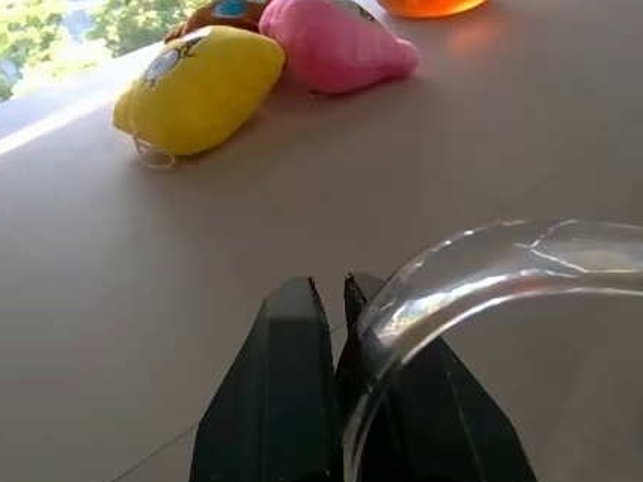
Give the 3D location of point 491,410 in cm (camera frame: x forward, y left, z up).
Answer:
(7.2, -2.0, -2.0)

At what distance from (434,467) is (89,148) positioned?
393mm

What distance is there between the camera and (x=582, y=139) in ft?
0.996

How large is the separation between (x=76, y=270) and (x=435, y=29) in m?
0.340

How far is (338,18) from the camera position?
36.6cm

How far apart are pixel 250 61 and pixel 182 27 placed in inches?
3.10

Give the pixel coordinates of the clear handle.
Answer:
[542,249]

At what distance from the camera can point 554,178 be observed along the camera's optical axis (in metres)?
0.275

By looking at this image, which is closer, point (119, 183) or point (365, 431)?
point (365, 431)

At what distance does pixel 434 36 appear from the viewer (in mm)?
469

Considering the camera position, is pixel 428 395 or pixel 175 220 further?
pixel 175 220

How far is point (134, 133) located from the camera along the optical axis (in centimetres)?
35.6

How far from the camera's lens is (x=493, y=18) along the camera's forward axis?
0.479 meters

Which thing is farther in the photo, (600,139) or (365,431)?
(600,139)

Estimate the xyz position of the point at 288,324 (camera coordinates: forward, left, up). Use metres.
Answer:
(0.076, 0.004, -0.011)

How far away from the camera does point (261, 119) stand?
38.8 cm

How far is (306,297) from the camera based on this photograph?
8.3 cm
